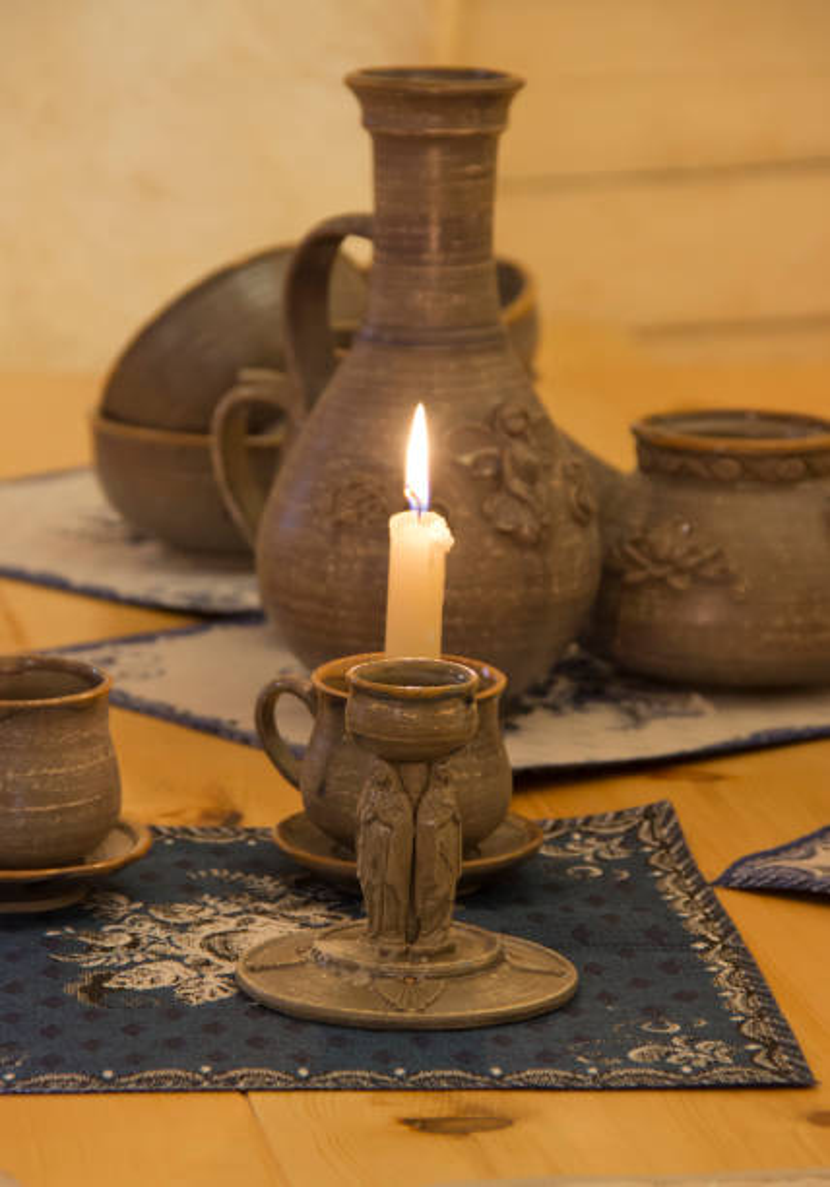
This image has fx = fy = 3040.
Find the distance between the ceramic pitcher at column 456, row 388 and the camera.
4.8 feet.
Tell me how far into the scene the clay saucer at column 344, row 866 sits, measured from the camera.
4.1 feet.
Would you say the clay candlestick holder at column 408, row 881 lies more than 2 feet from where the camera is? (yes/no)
Yes.
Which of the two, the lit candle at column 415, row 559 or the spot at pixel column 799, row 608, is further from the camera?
The spot at pixel column 799, row 608.
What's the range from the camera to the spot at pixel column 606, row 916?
4.1 feet.
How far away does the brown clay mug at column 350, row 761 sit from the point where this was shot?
4.1 feet.
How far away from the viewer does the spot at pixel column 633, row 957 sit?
4.0 feet.
